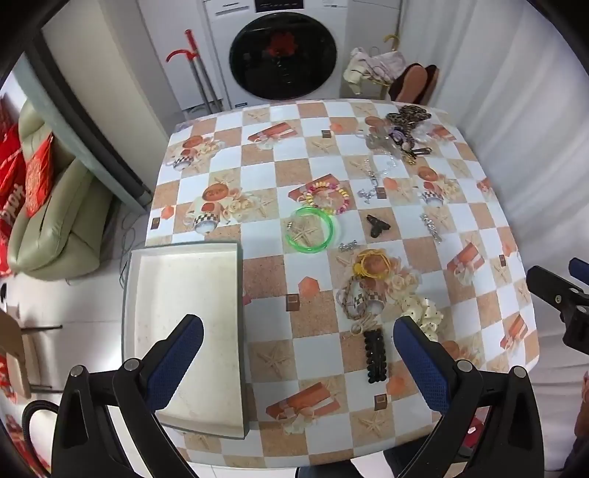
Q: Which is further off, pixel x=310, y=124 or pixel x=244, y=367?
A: pixel x=310, y=124
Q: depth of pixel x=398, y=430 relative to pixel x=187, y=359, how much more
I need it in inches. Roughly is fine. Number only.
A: 6
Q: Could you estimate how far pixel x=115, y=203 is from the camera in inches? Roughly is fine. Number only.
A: 42
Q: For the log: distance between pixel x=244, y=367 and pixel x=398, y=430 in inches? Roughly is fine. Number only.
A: 10
